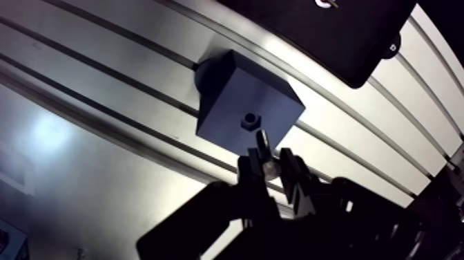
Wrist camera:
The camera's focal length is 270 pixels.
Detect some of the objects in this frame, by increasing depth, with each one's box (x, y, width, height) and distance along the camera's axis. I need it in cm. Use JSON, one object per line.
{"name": "dark blue box", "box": [195, 50, 110, 105], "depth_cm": 22.4}
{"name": "black hex nut", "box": [241, 113, 20, 18], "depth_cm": 24.3}

